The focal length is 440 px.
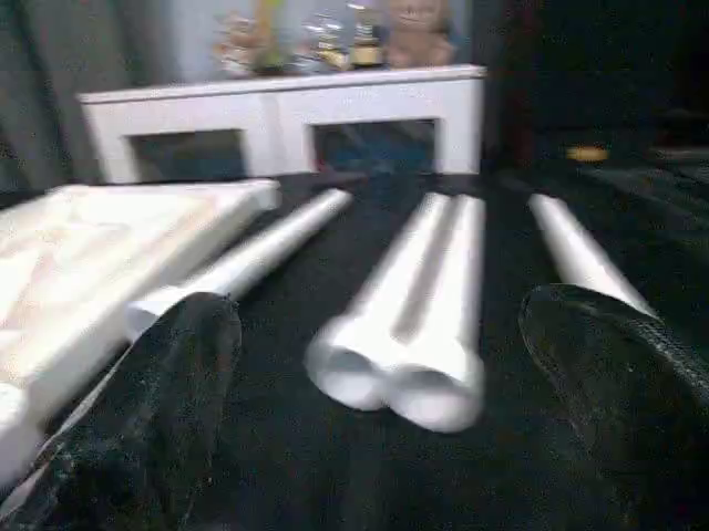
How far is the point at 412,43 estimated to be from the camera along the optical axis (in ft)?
3.215

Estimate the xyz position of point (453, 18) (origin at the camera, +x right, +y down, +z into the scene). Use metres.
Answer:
(0.216, -0.551, 0.955)

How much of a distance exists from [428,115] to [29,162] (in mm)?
1196

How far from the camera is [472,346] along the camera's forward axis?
13.16 inches

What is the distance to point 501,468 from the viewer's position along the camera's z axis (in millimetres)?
233

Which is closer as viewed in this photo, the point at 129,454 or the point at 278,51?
the point at 129,454

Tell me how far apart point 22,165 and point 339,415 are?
4.821 ft

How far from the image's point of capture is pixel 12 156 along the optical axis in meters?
1.284

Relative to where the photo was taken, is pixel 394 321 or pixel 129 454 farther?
pixel 394 321

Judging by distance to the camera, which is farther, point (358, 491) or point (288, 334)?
point (288, 334)

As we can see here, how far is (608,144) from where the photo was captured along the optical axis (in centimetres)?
88.3

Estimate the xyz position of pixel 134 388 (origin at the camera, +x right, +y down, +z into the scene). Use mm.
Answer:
(-33, 18, 64)

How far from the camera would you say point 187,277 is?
479mm

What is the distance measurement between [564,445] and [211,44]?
46.90 inches

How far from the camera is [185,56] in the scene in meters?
1.133

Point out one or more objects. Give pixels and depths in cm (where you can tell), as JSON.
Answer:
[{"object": "white cabinet", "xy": [287, 121], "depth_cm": 87.4}, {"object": "paired legs", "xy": [443, 314]}]

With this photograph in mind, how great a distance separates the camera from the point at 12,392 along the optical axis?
268mm

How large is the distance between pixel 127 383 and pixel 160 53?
130.6cm
